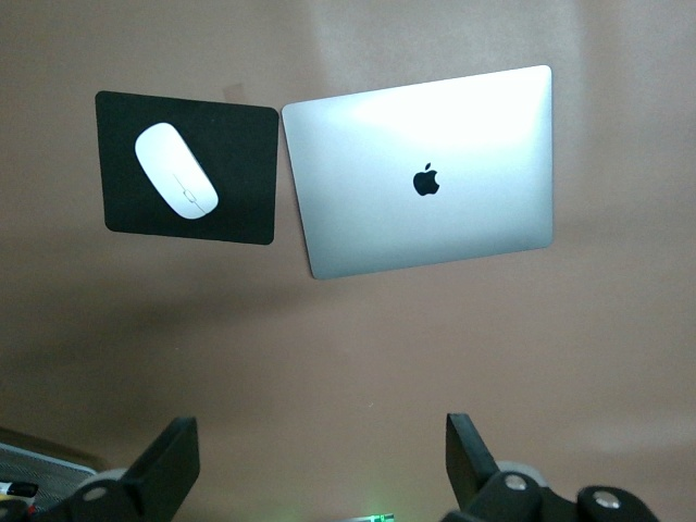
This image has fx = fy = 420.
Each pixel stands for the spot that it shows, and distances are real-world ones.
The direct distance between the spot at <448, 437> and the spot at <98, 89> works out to 0.52 meters.
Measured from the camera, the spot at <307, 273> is 0.54 meters away.
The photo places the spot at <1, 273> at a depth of 0.53 meters.
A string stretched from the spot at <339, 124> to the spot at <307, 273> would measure 0.18 meters.
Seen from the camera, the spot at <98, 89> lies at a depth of 0.47 meters.
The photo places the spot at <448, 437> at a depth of 0.14 meters.
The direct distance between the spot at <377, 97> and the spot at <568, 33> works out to 0.22 meters.
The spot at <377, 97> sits 0.47 meters from the camera.
